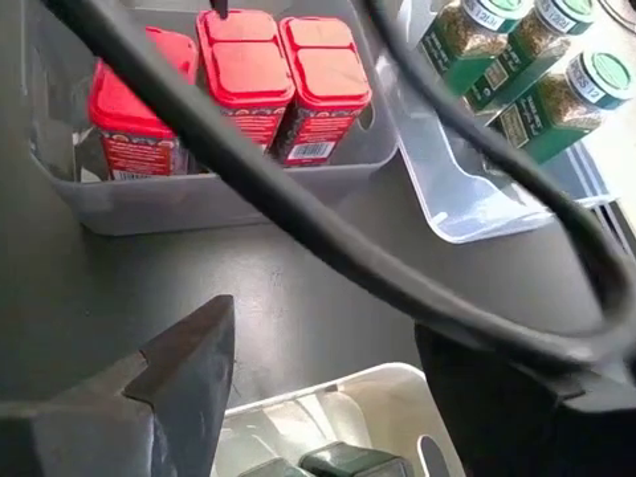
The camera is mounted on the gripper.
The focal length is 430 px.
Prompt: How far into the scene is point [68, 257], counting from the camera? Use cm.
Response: approx. 25.9 cm

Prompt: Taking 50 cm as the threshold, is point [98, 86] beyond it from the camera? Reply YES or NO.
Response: NO

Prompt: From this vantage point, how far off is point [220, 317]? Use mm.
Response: approx. 90 mm

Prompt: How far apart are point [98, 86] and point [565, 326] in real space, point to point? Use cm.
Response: approx. 37.9 cm

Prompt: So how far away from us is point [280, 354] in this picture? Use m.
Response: approx. 0.280 m

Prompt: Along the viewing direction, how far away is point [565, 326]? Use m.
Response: approx. 0.365 m

